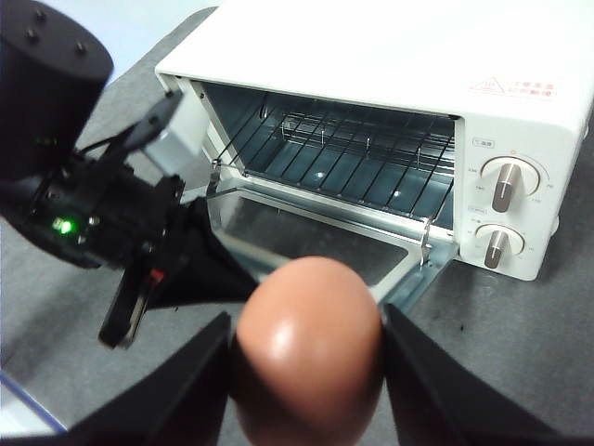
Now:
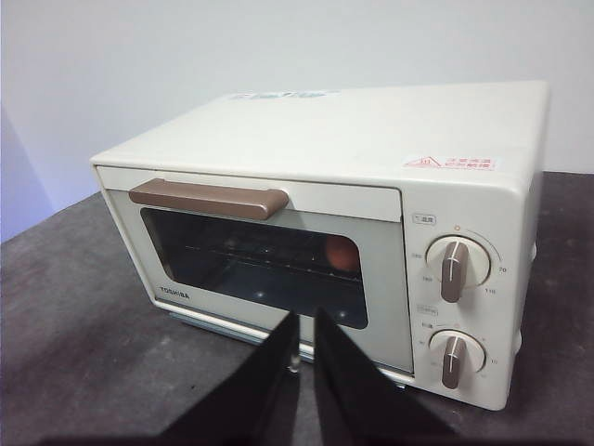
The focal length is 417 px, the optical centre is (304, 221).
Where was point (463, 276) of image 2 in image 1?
[513, 192]
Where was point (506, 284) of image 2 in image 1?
[551, 197]
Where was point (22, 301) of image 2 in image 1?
hidden
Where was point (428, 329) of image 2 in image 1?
[476, 223]
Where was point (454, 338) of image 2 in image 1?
[498, 232]
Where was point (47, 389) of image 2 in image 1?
hidden
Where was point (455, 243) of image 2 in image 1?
[509, 165]
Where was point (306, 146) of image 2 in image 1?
[368, 57]
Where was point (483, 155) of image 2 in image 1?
[546, 81]
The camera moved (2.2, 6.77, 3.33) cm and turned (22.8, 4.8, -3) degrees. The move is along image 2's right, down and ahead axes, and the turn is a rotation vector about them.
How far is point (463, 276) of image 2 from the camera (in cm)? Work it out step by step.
Match in image 1: (513, 192)
Lens distortion: small
Without the rotation = (513, 192) rotated by (-22.8, -4.8, 3) degrees = (478, 372)
Parallax in y = 372 − 276 = 96 px
Pixels from centre = 372 − 221 = 151 px
Depth = (focal length × move down − pixels from centre × move ahead) ÷ parallax = (417 × 6.77 − 151 × 3.33) ÷ 96 = (2823.09 − 502.83) ÷ 96 = 2320.26 ÷ 96 = 24.2 cm
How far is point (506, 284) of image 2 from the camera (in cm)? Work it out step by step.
Match in image 1: (551, 197)
Lens distortion: small
Without the rotation = (551, 197) rotated by (-22.8, -4.8, 3) degrees = (516, 379)
Parallax in y = 379 − 284 = 95 px
Pixels from centre = 379 − 221 = 158 px
Depth = (focal length × move down − pixels from centre × move ahead) ÷ parallax = (417 × 6.77 − 158 × 3.33) ÷ 95 = (2823.09 − 526.14) ÷ 95 = 2296.95 ÷ 95 = 24.2 cm
